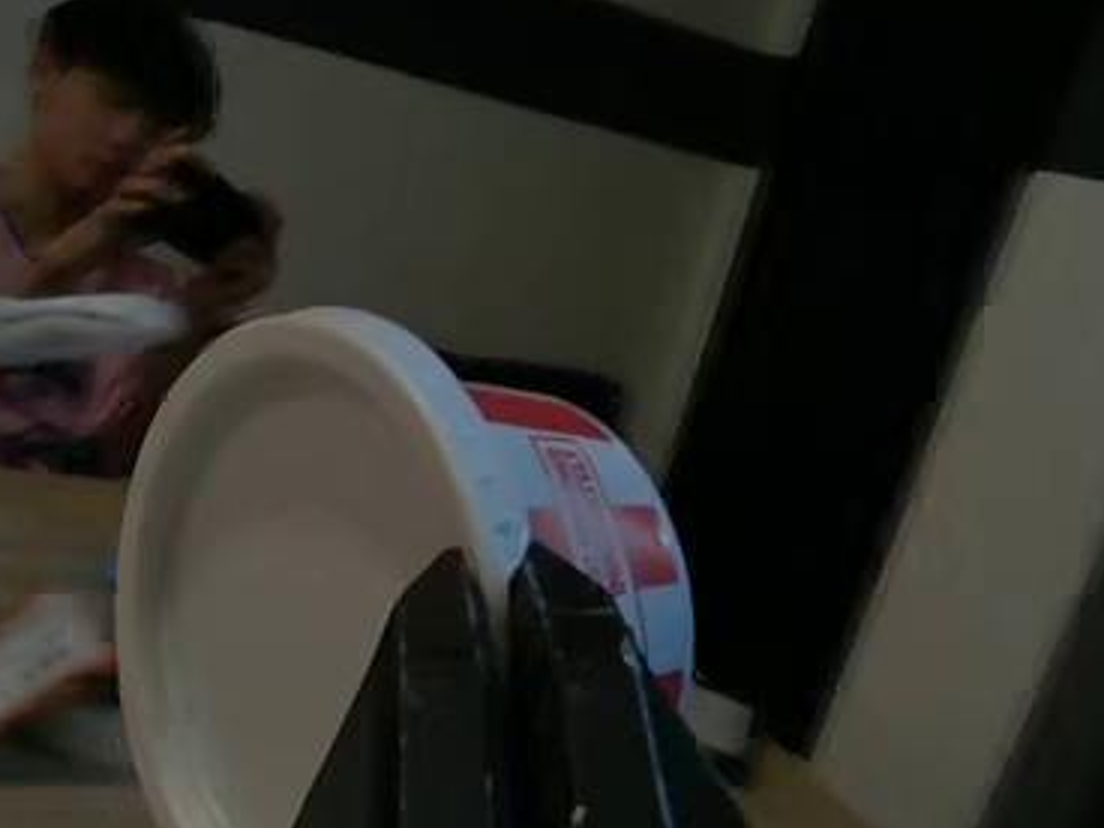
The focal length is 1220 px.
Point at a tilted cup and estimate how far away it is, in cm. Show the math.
Pixel: (244, 601)
Opposite edges: (127, 717), (606, 427)
Size in pixels = sqrt((606 - 127)**2 + (717 - 427)**2) = 560 px
True size ~ 7.1 cm
Depth = focal length * true size / size in pixels = 1220 * 7.1 / 560 = 15.5 cm
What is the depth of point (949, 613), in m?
0.80
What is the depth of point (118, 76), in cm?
107.0
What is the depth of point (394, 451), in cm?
12.5
